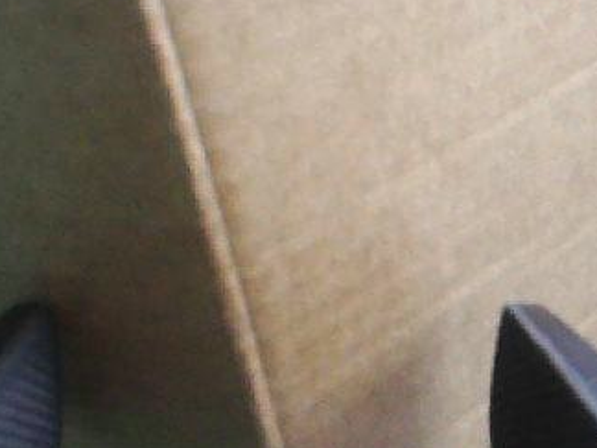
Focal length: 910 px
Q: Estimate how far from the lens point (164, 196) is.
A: 10.3 centimetres
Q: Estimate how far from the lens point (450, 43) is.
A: 13.1 centimetres
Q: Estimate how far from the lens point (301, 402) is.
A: 12.0 centimetres
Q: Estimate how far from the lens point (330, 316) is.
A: 12.1 centimetres
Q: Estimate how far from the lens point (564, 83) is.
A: 15.7 centimetres
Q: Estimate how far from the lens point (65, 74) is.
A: 10.1 centimetres
